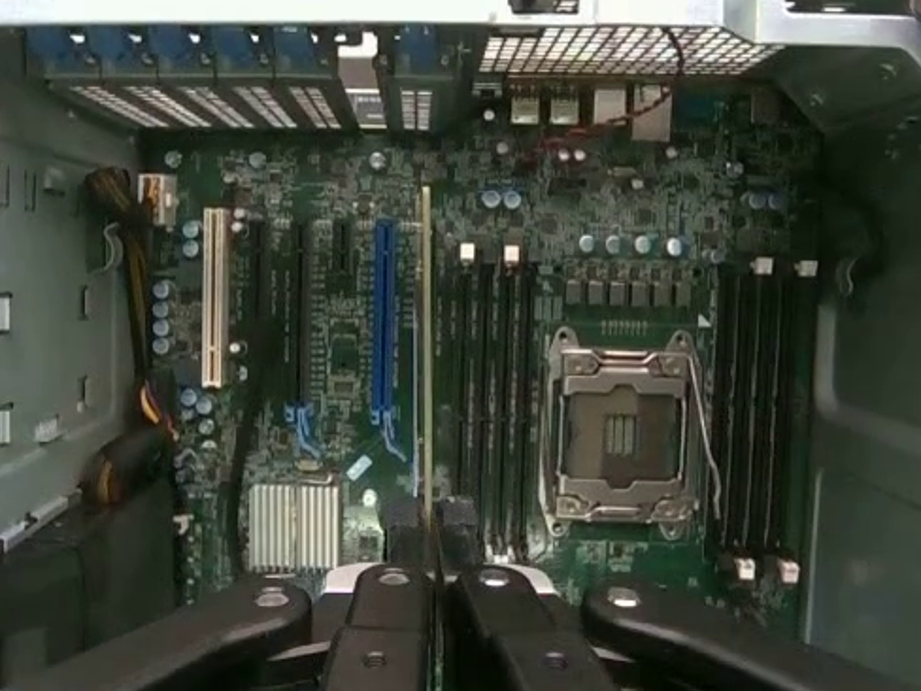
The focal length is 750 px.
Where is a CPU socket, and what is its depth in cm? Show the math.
Pixel: (619, 412)
Edge pixels: (618, 522), (625, 350)
Apparent size = sqrt((625 - 618)^2 + (522 - 350)^2) = 172 px
Actual size: about 8.3 cm
Distance = focal length * actual size / apparent size = 750 * 8.3 / 172 = 36.2 cm
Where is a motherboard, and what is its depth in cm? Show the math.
Pixel: (535, 310)
Edge pixels: (152, 332), (810, 358)
Apparent size = sqrt((810 - 152)^2 + (358 - 332)^2) = 659 px
Actual size: about 31.8 cm
Distance = focal length * actual size / apparent size = 750 * 31.8 / 659 = 36.2 cm
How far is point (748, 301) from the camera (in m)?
0.352
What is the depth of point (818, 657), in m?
0.086
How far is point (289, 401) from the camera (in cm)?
36.6
